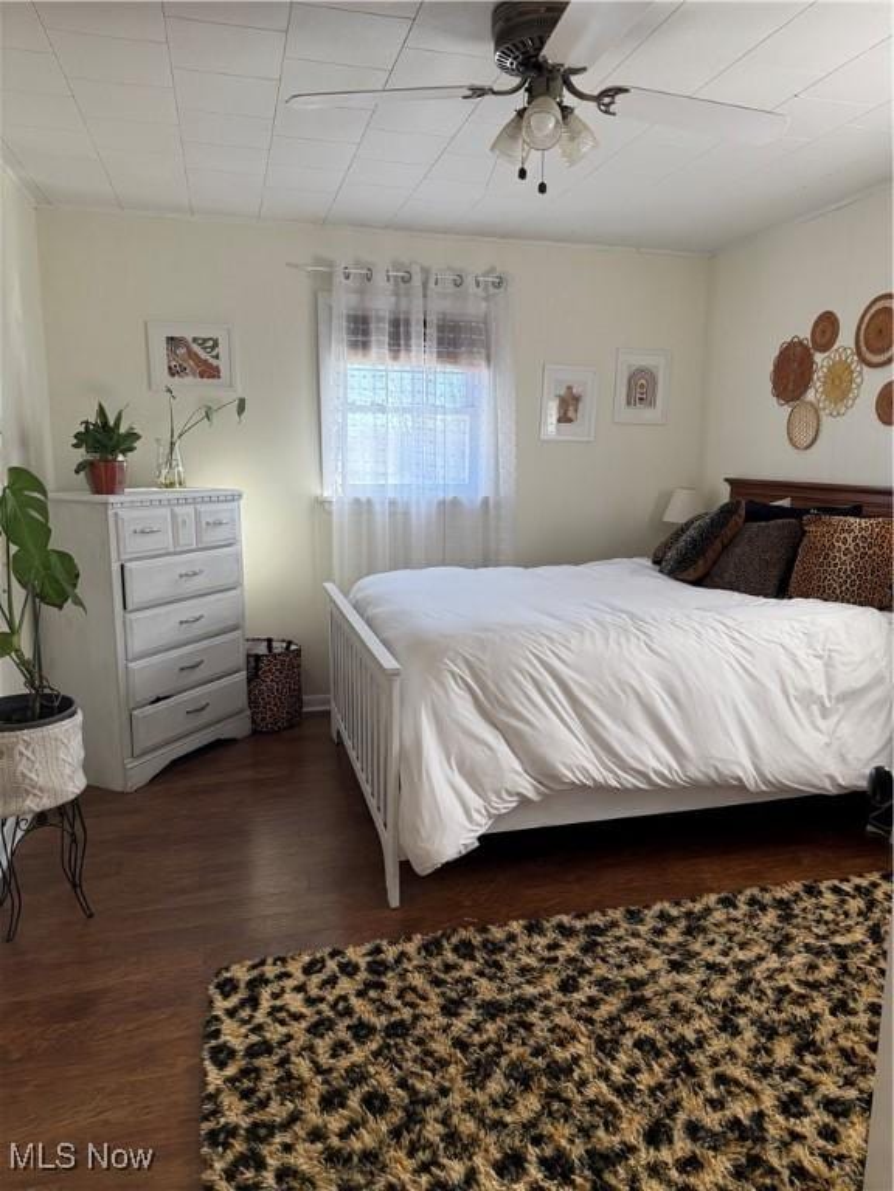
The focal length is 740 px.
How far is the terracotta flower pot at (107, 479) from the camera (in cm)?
310.0
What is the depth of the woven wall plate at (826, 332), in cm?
352.5
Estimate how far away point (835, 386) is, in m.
3.45
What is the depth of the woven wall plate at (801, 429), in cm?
369.1
